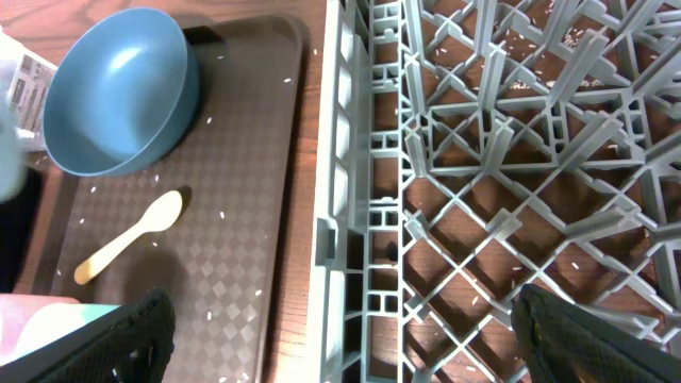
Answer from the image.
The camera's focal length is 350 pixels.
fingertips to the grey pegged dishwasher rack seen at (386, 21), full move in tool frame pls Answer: 4.5 centimeters to the right, then 8.1 centimeters up, then 29.4 centimeters forward.
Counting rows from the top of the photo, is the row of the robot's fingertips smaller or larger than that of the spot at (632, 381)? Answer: Smaller.
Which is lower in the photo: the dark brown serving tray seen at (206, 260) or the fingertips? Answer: The fingertips.
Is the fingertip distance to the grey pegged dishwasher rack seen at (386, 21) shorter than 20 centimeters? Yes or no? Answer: No.
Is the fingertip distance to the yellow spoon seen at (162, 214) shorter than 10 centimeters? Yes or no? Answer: No.
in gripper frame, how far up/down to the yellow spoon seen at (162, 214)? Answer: 10.3 centimeters down.
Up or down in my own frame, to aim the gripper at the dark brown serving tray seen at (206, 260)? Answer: Down.
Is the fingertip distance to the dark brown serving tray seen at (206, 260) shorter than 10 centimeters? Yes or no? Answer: No.
